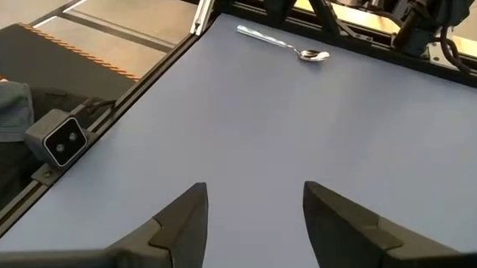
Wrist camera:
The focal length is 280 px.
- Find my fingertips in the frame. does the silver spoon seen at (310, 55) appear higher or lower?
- Higher
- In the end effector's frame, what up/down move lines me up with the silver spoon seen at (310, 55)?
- 4.5 cm up
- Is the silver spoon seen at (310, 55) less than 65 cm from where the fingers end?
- Yes
